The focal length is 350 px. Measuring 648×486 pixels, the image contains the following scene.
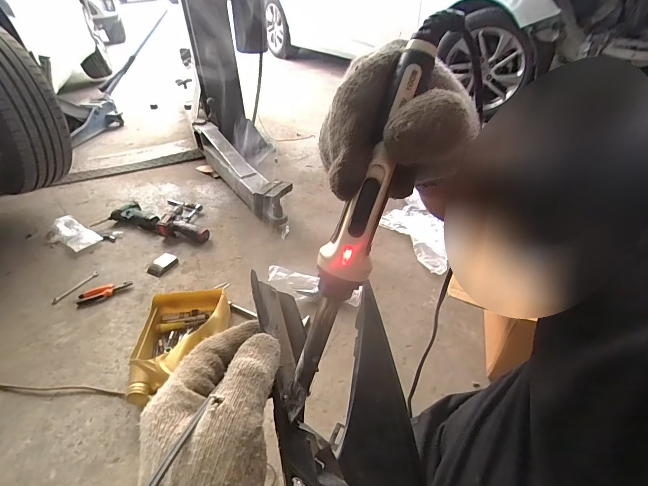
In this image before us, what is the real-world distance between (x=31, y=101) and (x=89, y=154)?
74.2 centimetres

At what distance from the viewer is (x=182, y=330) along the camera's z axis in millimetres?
975

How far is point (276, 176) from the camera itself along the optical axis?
1730mm

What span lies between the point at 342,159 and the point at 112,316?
1.119 meters

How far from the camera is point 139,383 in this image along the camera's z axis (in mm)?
794

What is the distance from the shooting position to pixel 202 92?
1.894 meters

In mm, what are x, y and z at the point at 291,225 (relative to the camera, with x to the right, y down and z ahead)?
(-127, -67, 1378)

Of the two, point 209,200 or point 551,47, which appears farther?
point 551,47

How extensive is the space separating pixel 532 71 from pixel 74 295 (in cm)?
239.9

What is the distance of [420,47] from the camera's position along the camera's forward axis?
0.162 m

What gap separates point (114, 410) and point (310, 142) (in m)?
1.704

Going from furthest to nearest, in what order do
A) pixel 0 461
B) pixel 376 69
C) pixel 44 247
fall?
pixel 44 247
pixel 0 461
pixel 376 69

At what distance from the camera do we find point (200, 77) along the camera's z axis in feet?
5.929

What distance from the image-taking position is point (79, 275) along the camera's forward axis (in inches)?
46.77

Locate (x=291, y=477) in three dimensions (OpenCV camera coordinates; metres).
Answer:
(-0.019, 0.138, 0.206)

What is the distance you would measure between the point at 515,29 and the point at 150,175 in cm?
215.3

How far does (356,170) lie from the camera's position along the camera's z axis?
0.168 meters

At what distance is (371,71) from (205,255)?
119.5 cm

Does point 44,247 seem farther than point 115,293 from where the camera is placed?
Yes

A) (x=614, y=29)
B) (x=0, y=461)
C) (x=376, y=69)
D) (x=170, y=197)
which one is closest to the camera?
(x=376, y=69)

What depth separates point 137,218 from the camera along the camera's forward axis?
142.5 centimetres

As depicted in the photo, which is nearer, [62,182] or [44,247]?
[44,247]

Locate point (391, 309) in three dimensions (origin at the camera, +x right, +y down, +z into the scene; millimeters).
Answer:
(203, 199, 1052)
